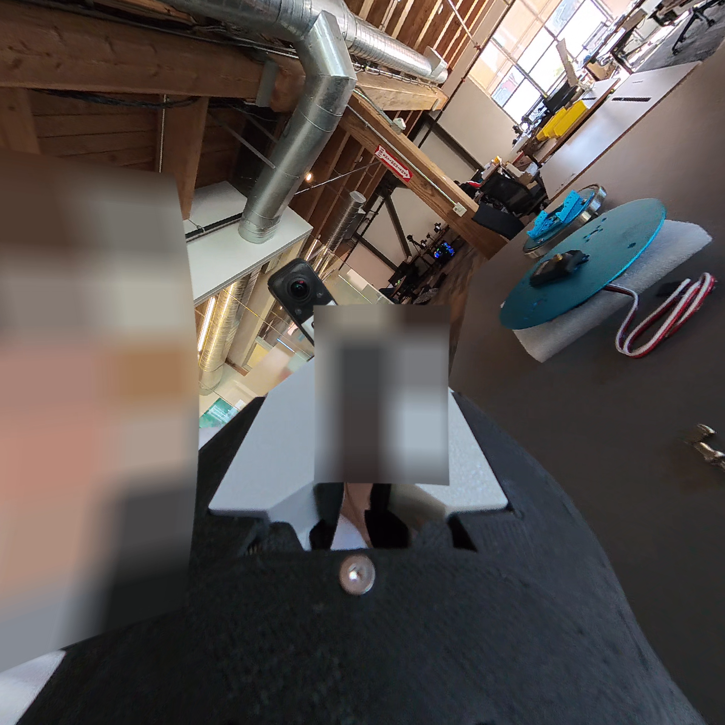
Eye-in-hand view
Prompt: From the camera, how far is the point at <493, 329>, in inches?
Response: 13.8

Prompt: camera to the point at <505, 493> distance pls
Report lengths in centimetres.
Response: 6.7

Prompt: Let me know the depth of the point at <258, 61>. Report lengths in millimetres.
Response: 2104

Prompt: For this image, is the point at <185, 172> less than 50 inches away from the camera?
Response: no

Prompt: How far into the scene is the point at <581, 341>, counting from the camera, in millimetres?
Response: 215

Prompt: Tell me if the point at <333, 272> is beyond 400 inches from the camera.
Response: no

